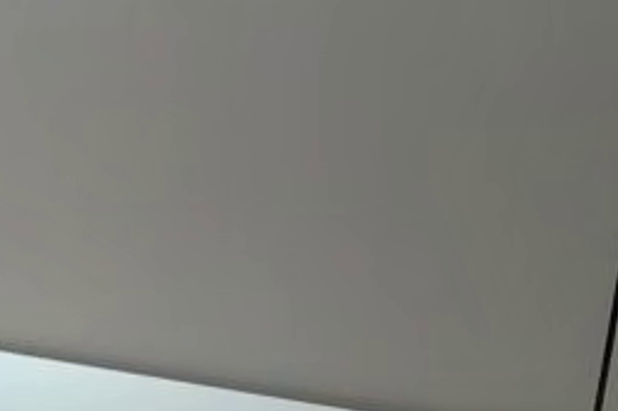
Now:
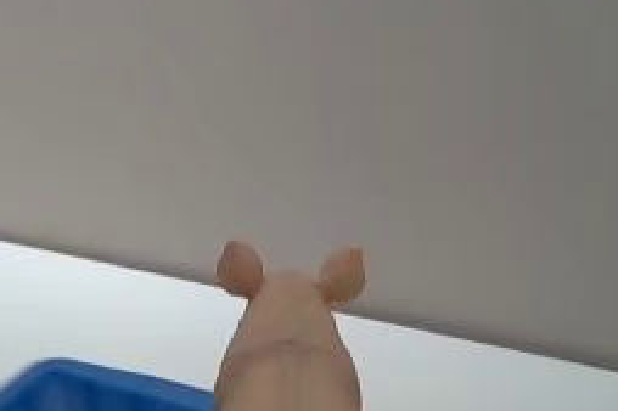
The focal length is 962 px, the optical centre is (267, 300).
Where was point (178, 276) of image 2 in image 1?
[32, 353]
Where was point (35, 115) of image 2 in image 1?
out of view
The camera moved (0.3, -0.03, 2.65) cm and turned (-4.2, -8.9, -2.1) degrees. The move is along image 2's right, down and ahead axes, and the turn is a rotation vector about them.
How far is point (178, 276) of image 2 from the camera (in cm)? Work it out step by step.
Match in image 1: (32, 353)
Lens distortion: small
Without the rotation = (32, 353) rotated by (4.2, 8.9, 2.1) degrees = (185, 276)
Parallax in x = 185 - 178 = 7 px, too small to triangulate
Depth ≈ 66.7 cm
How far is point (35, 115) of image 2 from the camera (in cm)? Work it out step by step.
Match in image 1: out of view, so can't triangulate
Depth ≈ 66.3 cm
